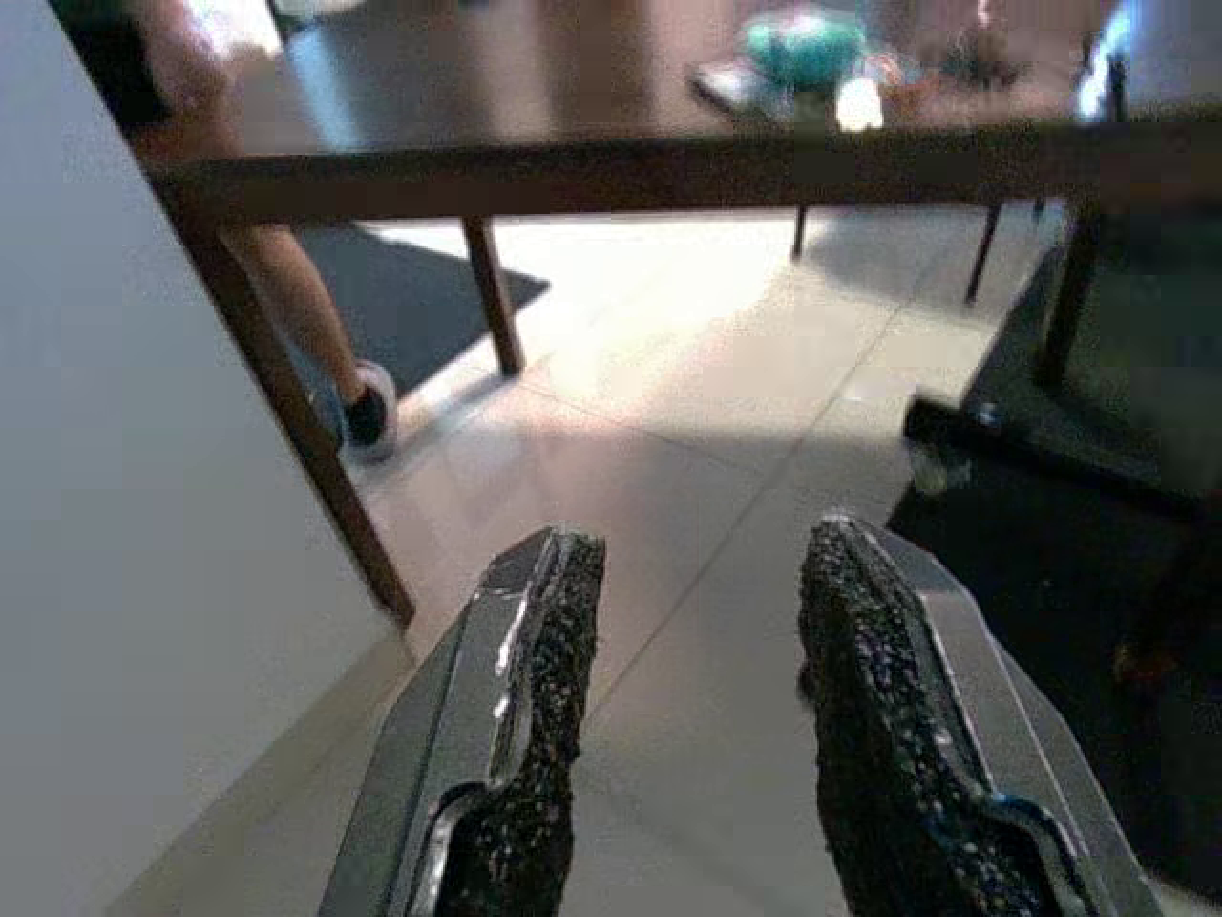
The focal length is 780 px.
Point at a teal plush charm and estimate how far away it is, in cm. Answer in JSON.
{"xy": [804, 48], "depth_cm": 54.1}
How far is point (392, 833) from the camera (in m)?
0.06
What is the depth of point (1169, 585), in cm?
81.0
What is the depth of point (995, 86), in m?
0.52
